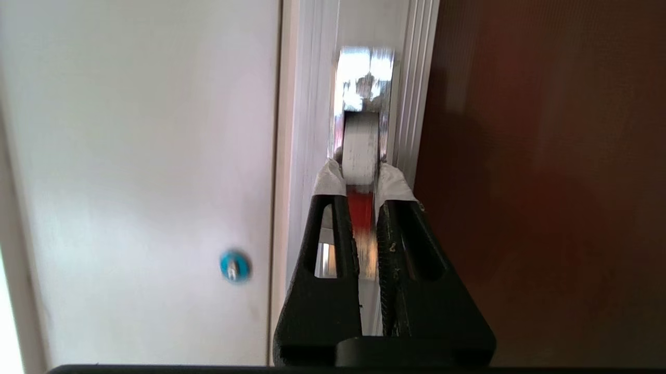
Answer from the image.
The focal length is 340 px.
Of the point at (56, 99) and the point at (142, 342), the shallower in depth is the point at (56, 99).
From the lens, the point at (209, 275) is about 48.5 centimetres away.
The range from the camera to the point at (117, 143) is 45.0 centimetres.
Checking the point at (123, 172) against the point at (178, 355), the farther from the camera turns out to be the point at (178, 355).
